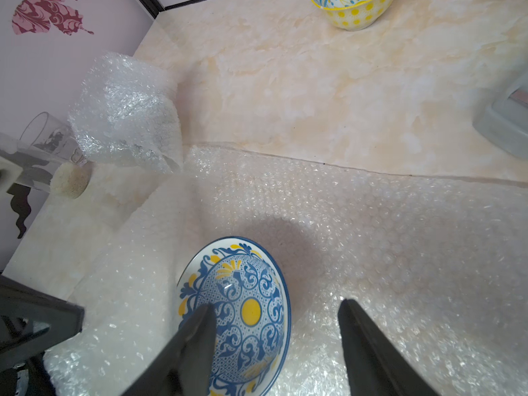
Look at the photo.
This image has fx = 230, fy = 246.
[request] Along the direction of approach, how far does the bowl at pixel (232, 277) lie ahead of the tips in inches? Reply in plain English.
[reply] Roughly 4.3 inches.
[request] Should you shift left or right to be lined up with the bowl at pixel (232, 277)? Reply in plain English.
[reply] Left.
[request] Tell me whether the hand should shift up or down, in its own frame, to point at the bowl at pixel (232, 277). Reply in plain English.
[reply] It's down.
